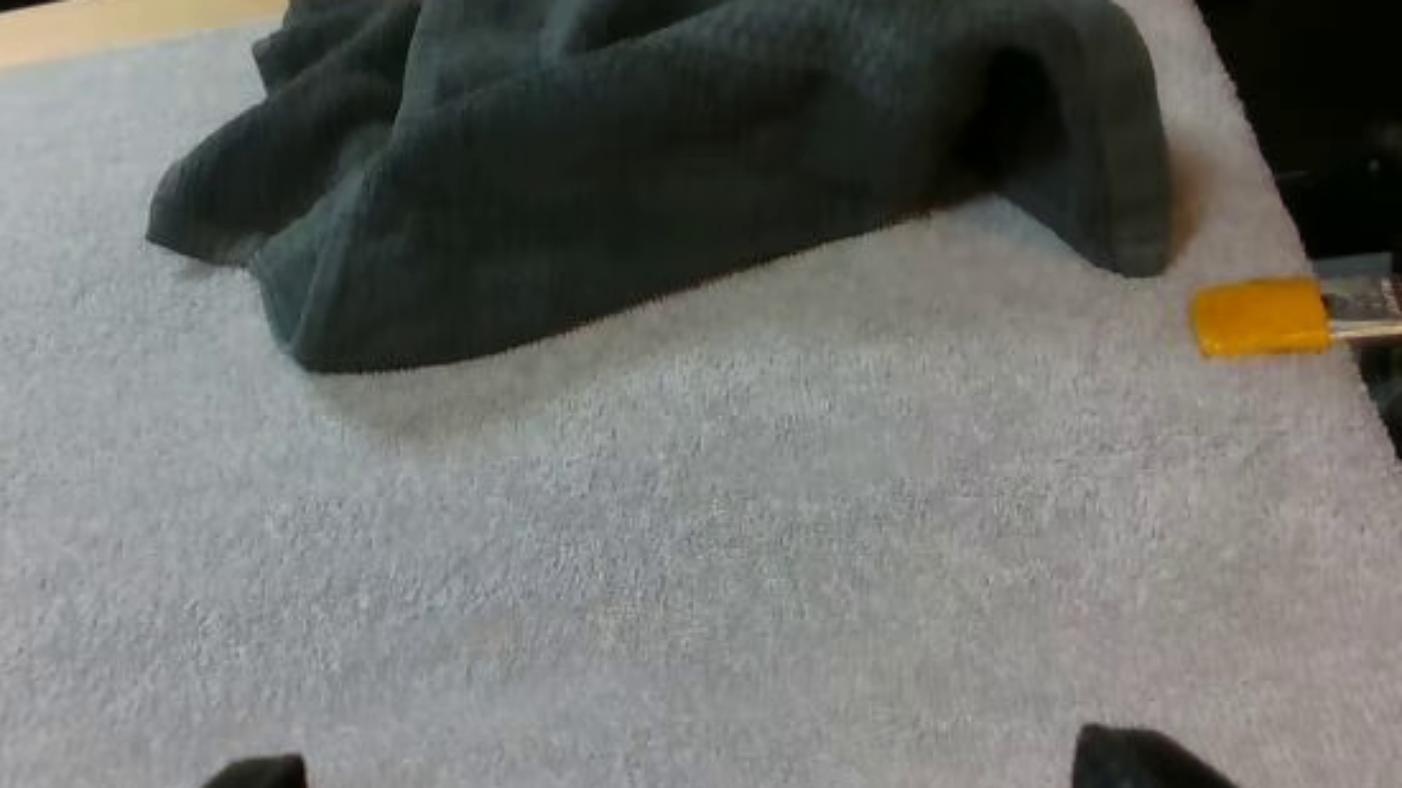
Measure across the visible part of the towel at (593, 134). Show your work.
Physical span ~ 34.4 cm
Edges: (156, 189), (1150, 65)
Span in the image = sqrt((1150 - 156)**2 + (189 - 65)**2) = 1002 px
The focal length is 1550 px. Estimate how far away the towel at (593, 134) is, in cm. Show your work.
Depth = focal length * physical span / span in the image = 1550 * 34.4 / 1002 = 53.2 cm
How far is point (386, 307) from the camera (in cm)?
50.4
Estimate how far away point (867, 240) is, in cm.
51.2
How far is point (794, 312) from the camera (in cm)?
49.5
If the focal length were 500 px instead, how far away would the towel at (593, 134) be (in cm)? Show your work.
Depth = focal length * physical span / span in the image = 500 * 34.4 / 1002 = 17.2 cm
